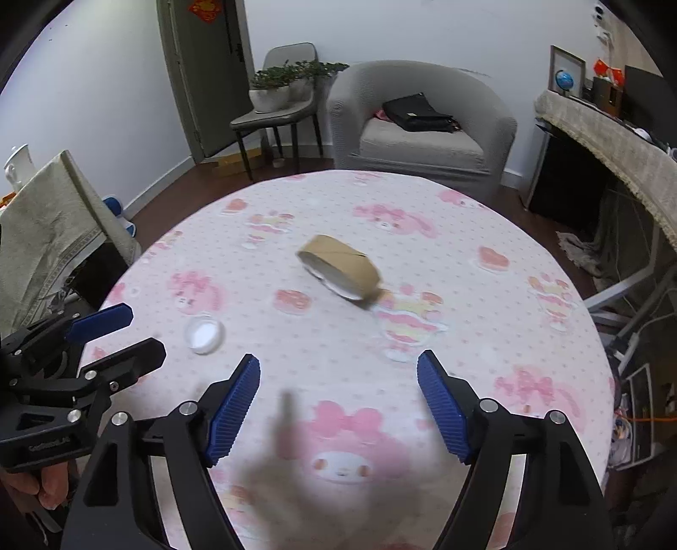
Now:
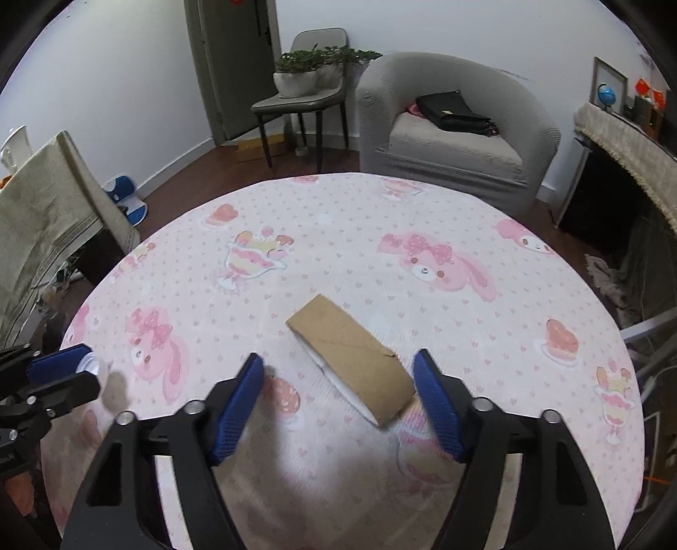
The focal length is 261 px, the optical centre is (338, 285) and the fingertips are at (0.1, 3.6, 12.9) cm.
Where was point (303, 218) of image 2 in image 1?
[297, 202]
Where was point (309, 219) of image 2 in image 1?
[302, 202]
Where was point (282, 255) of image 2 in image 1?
[287, 225]
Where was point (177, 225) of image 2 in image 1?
[197, 217]
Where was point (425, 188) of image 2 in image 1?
[386, 176]
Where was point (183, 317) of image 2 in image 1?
[218, 270]
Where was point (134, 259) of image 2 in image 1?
[164, 243]
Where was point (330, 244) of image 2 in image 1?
[319, 215]
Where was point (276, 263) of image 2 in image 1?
[283, 230]
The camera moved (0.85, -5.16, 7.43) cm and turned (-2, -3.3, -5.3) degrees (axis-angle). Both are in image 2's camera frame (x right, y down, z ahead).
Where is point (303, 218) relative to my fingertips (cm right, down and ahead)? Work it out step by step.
Match in image 1: (297, 202)
Lens distortion: too large to triangulate
Depth by eye ≈ 20.1 cm
Right of the camera ≈ -2.7 cm
Down from the camera ≈ -5.4 cm
Offset = (right, down, depth) − fingertips = (-2.7, -5.4, 20.1) − (0.1, 3.6, 12.9) = (-2.8, -9.0, 7.2) cm
Between the fingers? no
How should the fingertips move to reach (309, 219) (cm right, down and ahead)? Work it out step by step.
Match in image 1: (302, 202)
Lens distortion: too large to triangulate
Depth by eye ≈ 20.0 cm
Right of the camera = (x − centre x) × depth ÷ focal length = (309 − 338) × 20.0 ÷ 261 = -2.2 cm
Down from the camera = (y − centre y) × depth ÷ focal length = (219 − 285) × 20.0 ÷ 261 = -5.1 cm
Offset = (right, down, depth) − fingertips = (-2.2, -5.1, 20.0) − (0.1, 3.6, 12.9) = (-2.3, -8.7, 7.1) cm
Between the fingers? no
